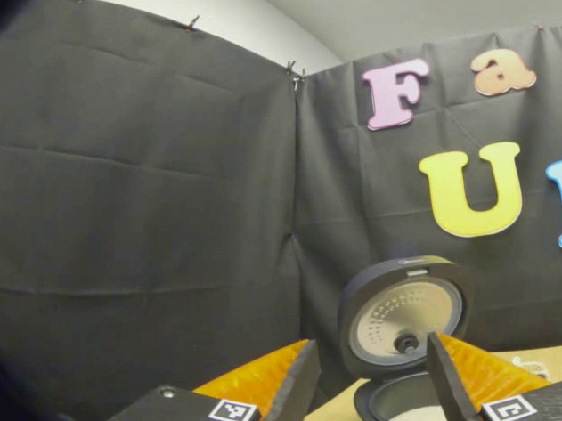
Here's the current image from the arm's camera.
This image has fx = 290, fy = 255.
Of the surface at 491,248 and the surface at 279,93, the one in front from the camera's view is the surface at 491,248.
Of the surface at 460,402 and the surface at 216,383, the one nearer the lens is the surface at 460,402.
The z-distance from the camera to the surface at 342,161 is 112.6 cm.
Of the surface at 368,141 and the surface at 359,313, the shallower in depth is the surface at 359,313.
